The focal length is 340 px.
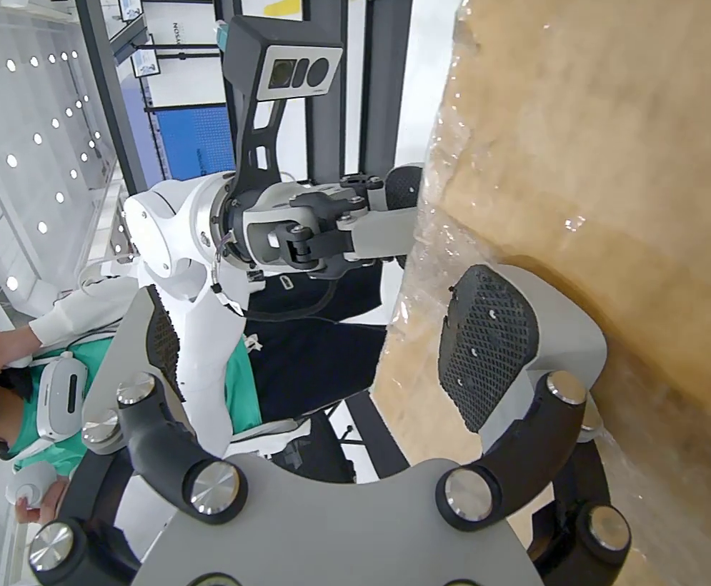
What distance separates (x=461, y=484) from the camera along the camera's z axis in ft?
0.198

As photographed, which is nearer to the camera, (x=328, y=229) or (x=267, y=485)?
(x=267, y=485)

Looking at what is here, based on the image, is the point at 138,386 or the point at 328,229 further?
the point at 328,229

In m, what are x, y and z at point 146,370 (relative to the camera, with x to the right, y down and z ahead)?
(-0.054, 0.020, 0.089)

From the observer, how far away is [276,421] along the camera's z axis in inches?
34.25

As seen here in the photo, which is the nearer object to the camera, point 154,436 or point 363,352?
point 154,436

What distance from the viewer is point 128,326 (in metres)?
0.100

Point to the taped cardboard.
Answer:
(667, 140)

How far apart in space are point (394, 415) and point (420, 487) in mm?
142

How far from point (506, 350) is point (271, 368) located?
2.662ft

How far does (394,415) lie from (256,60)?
0.651ft

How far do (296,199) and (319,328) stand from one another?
2.401ft

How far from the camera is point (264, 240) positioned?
195mm

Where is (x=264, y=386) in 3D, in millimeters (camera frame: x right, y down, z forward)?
(-225, 227, 845)

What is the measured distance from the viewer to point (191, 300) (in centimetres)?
31.5

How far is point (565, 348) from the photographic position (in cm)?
8.9

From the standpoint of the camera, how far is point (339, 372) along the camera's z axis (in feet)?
2.994

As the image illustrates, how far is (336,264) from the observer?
0.182 metres
